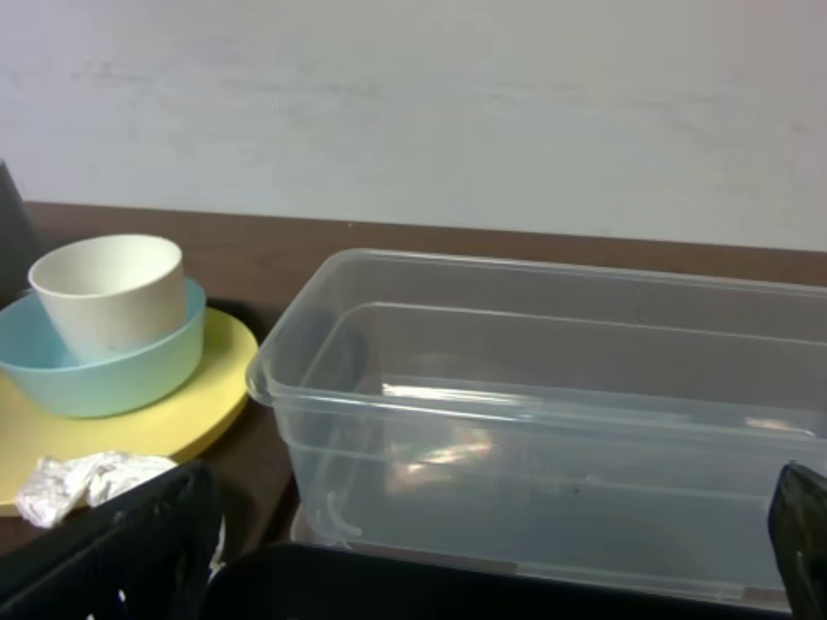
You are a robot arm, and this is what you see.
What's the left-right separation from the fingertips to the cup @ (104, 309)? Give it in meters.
left by 0.210 meters
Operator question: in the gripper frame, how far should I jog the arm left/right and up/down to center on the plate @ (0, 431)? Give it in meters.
left by 0.280 meters / down by 0.125 meters
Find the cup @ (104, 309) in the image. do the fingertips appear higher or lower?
lower
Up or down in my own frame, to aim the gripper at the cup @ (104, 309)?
down
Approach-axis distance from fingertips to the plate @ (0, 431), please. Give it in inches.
7.3 inches
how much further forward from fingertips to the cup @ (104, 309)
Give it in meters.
0.201 meters
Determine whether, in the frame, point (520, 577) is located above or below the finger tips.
below
